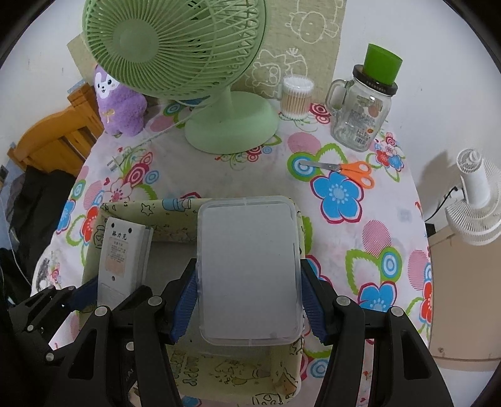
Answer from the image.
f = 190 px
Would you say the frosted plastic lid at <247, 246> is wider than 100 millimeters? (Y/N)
N
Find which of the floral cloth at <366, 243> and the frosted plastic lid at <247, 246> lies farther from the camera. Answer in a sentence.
For the floral cloth at <366, 243> versus the frosted plastic lid at <247, 246>, the deeper object is the floral cloth.
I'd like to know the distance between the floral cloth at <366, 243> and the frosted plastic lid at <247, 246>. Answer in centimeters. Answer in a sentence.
From the floral cloth at <366, 243> to the frosted plastic lid at <247, 246> it is 20.2 centimeters.
